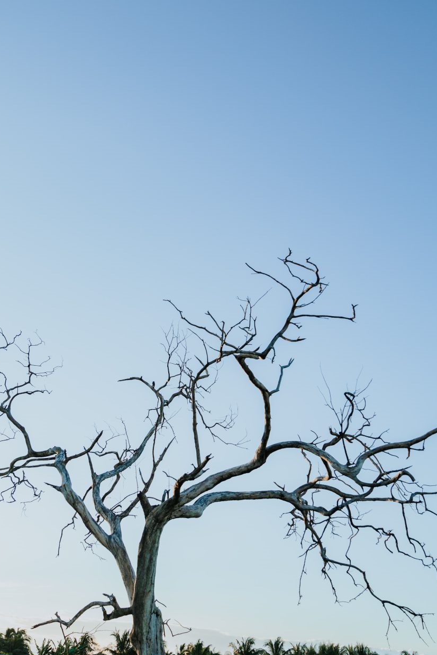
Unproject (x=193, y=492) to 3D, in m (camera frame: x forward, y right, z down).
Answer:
(10.01, -0.41, 2.80)

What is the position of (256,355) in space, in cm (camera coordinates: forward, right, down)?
(1070, 66, 54)

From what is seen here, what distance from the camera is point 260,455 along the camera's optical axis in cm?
1026

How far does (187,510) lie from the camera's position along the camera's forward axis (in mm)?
9924

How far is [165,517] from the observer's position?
9900 millimetres

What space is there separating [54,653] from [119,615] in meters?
17.4

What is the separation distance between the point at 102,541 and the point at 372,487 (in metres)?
4.77

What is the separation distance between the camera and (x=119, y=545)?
33.9 feet

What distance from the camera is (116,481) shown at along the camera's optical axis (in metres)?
12.0

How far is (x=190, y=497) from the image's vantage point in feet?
32.6

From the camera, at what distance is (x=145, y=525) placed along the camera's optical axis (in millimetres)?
9884

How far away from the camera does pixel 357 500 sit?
10.4 m

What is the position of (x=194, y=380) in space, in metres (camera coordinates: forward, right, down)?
(11.90, -0.46, 1.10)

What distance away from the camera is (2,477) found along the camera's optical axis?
39.0 feet

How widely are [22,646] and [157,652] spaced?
5262 cm

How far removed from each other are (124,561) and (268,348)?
14.4ft
